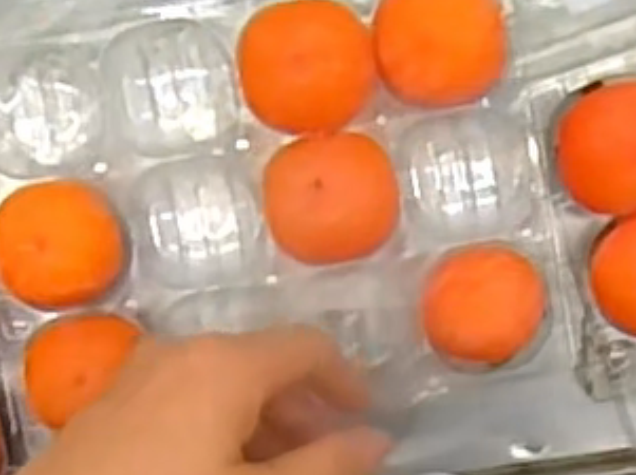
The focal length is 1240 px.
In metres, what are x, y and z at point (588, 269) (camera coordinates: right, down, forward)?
(0.108, 0.012, 0.489)

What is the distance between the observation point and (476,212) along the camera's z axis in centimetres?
51.2

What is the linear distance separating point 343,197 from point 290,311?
66mm

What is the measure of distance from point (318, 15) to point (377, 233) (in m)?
0.086

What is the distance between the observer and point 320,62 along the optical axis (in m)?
0.482

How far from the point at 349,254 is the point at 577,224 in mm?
91

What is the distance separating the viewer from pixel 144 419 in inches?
13.58

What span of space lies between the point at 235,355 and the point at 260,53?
152 millimetres

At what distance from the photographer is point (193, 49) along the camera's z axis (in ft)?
1.712

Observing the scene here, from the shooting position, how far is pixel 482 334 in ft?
1.567

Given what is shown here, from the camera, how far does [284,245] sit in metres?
0.495

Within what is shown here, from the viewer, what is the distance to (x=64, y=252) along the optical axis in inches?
19.48

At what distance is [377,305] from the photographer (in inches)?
20.37

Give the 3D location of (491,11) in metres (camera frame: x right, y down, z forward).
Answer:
(0.066, -0.086, 0.476)

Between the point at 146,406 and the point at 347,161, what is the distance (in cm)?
16.9

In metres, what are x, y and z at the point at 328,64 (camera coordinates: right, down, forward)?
(0.005, -0.066, 0.482)

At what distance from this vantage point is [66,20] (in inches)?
20.55

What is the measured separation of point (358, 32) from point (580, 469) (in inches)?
7.78
